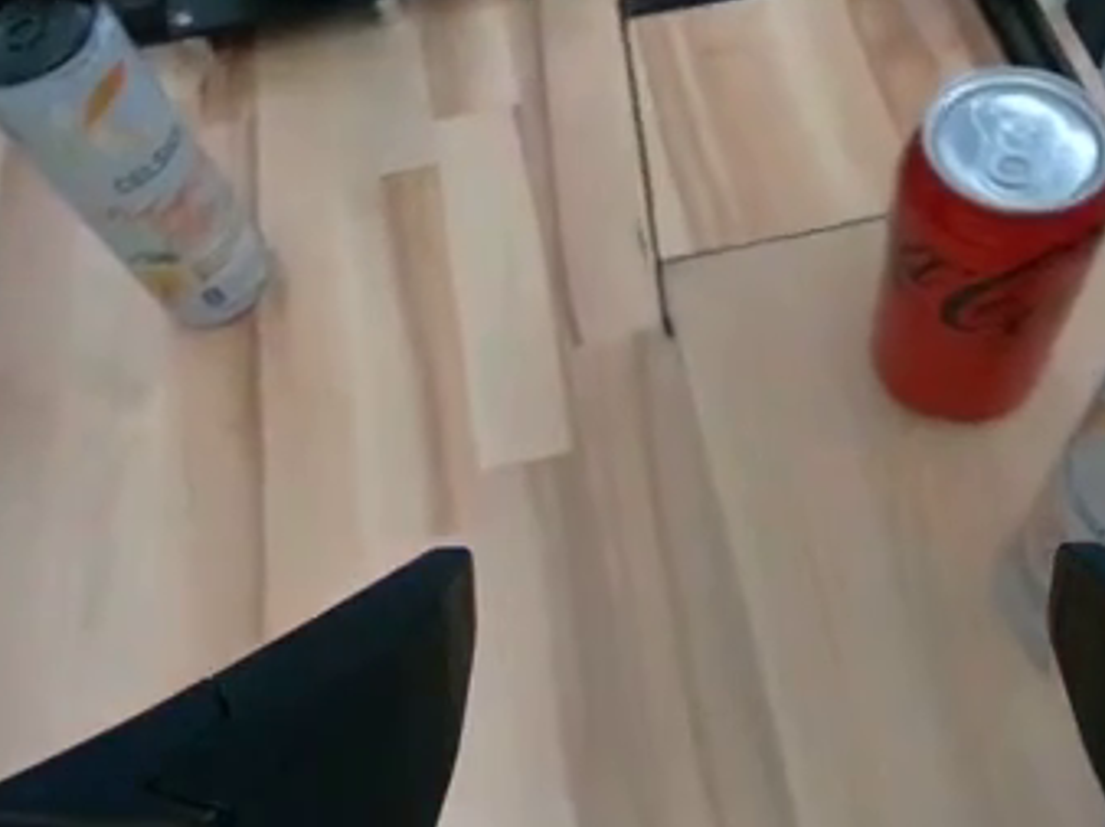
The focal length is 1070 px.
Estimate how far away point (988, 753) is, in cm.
34.6
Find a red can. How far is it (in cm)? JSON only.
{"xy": [985, 243], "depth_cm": 30.6}
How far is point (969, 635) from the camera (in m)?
0.365
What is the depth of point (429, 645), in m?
0.091
